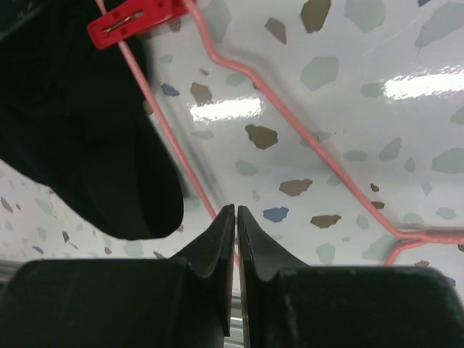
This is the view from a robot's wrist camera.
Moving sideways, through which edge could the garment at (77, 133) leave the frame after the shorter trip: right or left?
left
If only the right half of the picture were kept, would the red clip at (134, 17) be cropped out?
yes
